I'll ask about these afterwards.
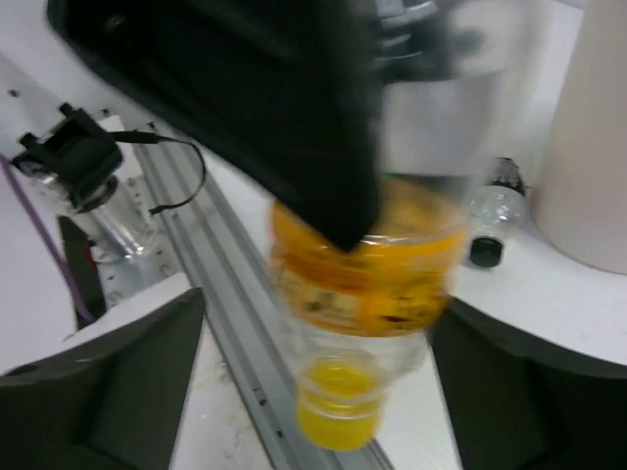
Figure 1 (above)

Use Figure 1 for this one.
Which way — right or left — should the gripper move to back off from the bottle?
Left.
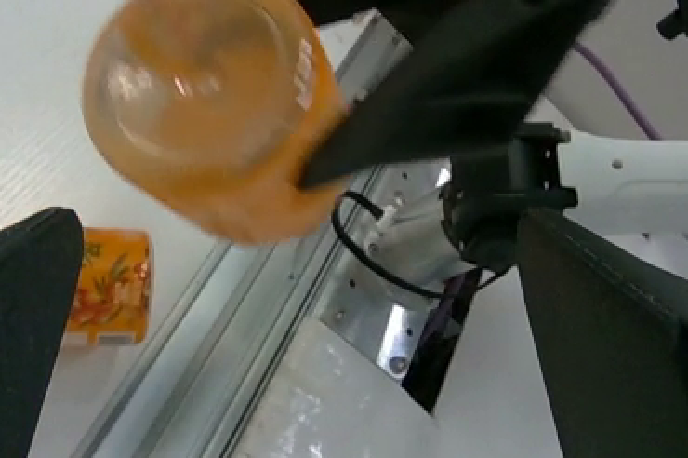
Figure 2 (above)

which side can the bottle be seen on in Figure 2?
Left.
